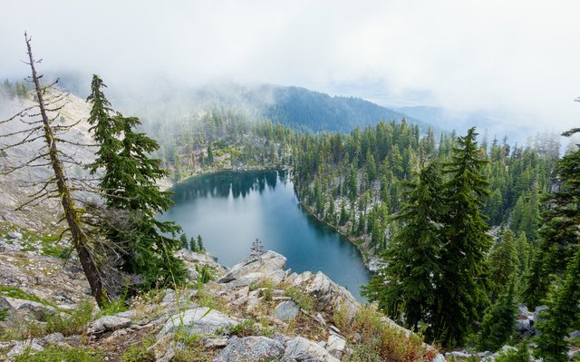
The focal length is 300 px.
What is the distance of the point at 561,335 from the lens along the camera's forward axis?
1198 centimetres

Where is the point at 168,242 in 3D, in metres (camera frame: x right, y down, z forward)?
(-7.04, 3.56, 17.55)

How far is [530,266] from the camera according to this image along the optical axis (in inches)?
915

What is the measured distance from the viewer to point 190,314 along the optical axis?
7.41 metres

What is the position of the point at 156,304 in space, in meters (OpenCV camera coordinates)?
(-4.02, 3.71, 9.15)

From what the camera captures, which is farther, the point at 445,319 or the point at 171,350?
the point at 445,319

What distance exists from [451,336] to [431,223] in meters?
7.03

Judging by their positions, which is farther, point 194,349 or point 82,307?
point 82,307

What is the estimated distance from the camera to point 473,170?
16594 mm

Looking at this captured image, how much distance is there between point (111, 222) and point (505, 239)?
118 ft

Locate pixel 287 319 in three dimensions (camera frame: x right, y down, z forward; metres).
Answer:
(-0.07, 4.02, 8.81)

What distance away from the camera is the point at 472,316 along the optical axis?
1803cm

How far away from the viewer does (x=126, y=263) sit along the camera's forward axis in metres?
16.0

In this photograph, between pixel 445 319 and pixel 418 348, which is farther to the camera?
pixel 445 319

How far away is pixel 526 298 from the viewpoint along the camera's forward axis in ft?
76.7

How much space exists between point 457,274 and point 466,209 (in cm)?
367

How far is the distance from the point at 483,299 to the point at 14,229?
155ft

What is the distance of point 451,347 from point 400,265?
5.88m

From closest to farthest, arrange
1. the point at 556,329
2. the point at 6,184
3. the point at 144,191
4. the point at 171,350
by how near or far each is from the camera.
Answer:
the point at 171,350, the point at 556,329, the point at 144,191, the point at 6,184

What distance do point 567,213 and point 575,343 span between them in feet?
32.9

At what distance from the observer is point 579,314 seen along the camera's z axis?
12164 millimetres

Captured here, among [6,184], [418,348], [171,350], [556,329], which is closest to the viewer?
[171,350]

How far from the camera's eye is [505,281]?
3164 cm
